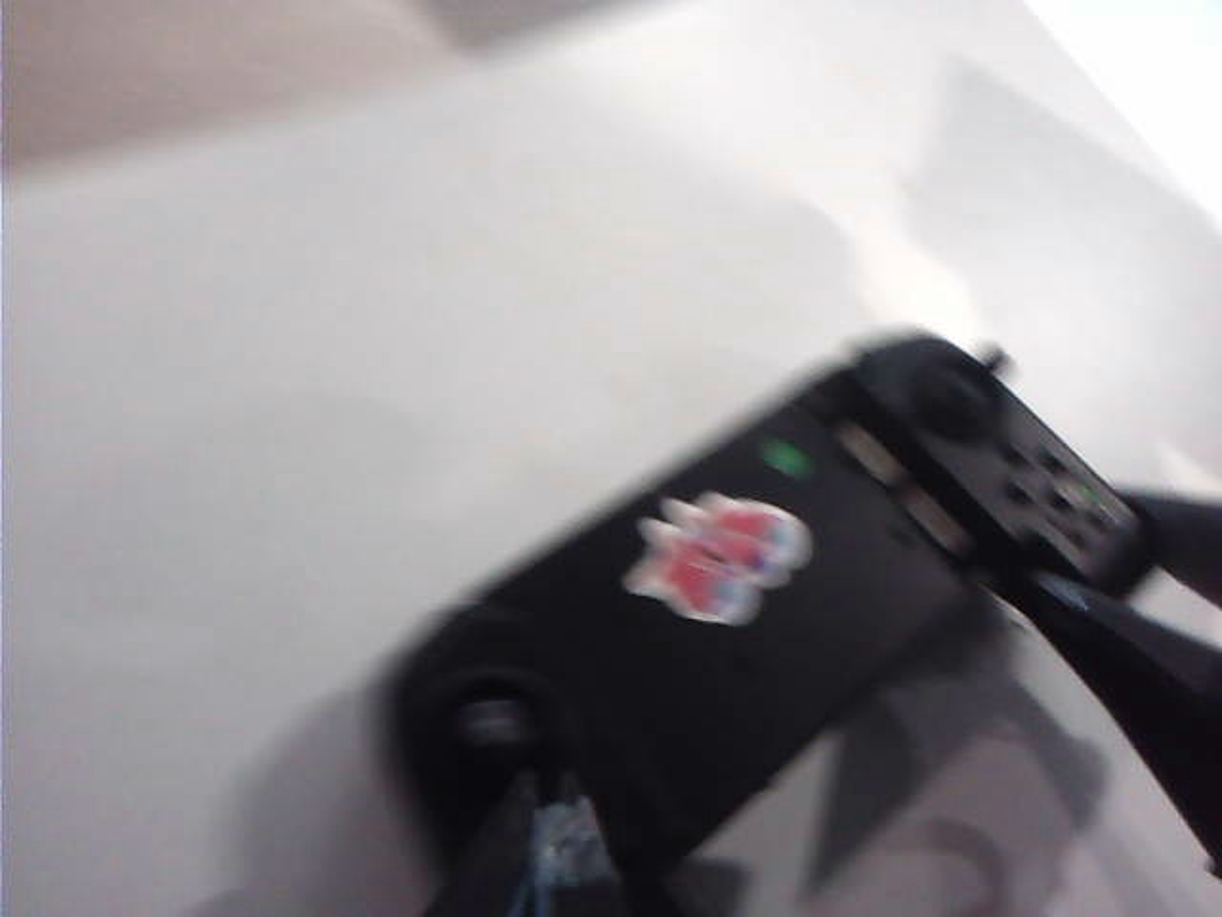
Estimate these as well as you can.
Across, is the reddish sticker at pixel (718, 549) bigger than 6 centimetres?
no
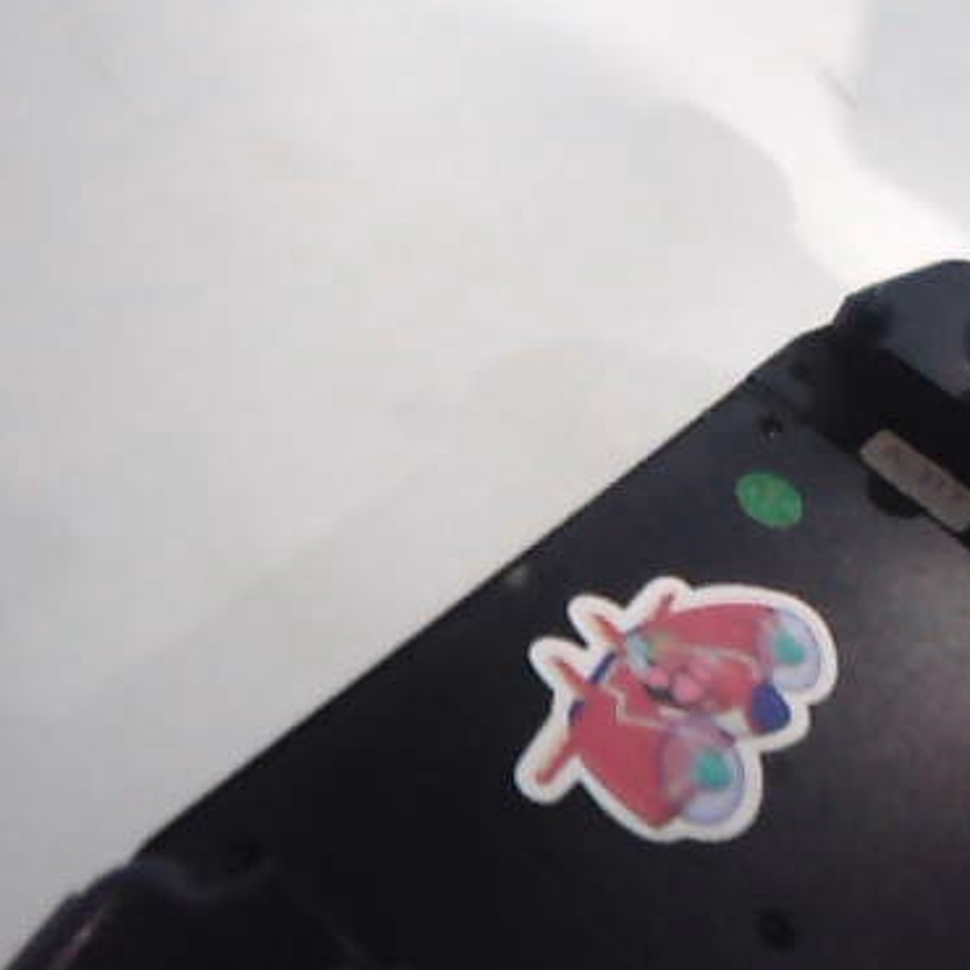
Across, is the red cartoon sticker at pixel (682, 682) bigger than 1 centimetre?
yes
